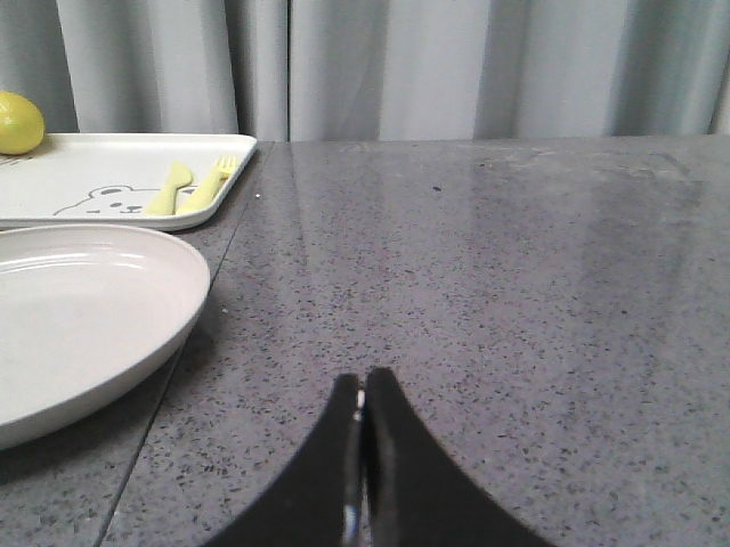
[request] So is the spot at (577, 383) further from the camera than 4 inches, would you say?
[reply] Yes.
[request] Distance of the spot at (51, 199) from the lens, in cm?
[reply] 47.5 centimeters.
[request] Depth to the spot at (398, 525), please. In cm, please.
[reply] 6.4 centimeters.
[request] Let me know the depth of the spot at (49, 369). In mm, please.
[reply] 268 millimeters.
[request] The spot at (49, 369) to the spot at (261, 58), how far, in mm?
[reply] 477 millimeters.
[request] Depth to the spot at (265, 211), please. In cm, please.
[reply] 46.3 centimeters.
